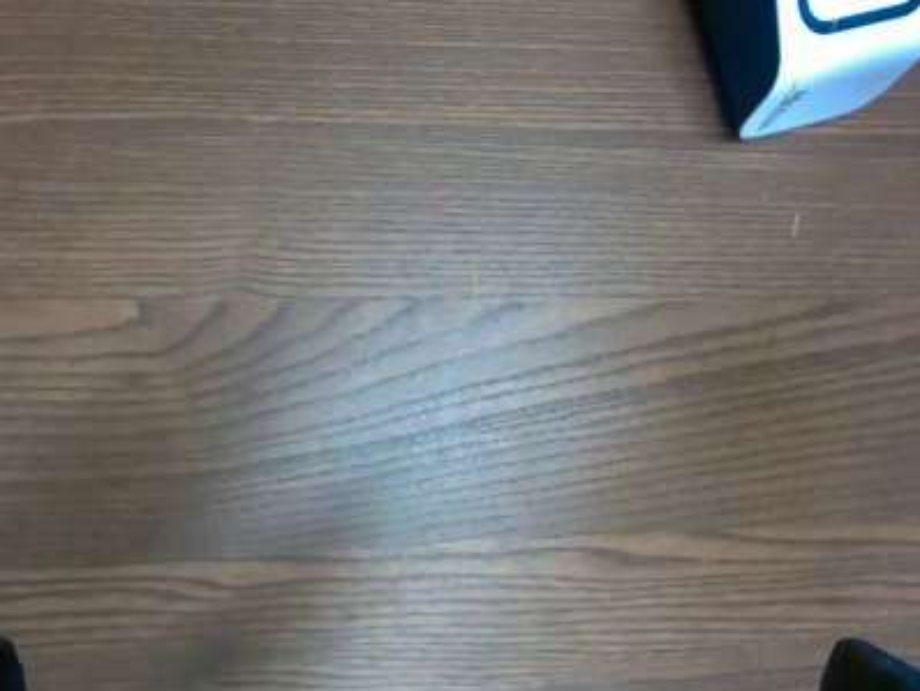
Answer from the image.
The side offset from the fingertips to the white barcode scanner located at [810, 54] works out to 18.6 centimetres to the right.
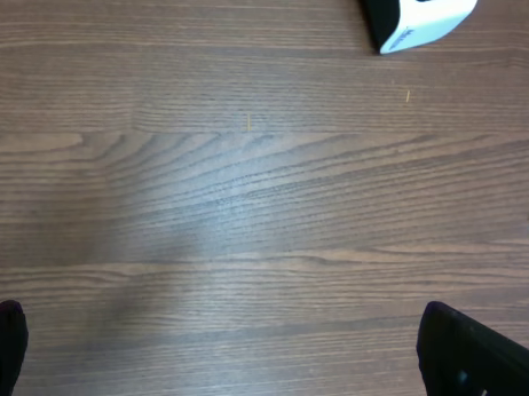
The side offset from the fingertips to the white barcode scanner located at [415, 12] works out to 18.6 centimetres to the right.
